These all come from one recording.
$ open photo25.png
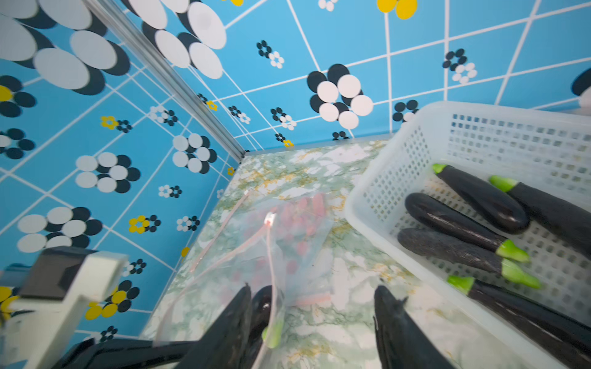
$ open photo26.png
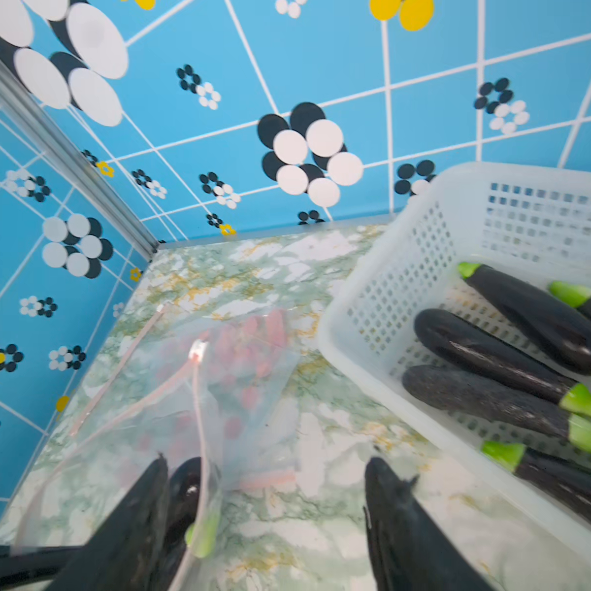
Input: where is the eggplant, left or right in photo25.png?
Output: Right.
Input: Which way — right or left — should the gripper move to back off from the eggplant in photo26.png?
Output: Left.
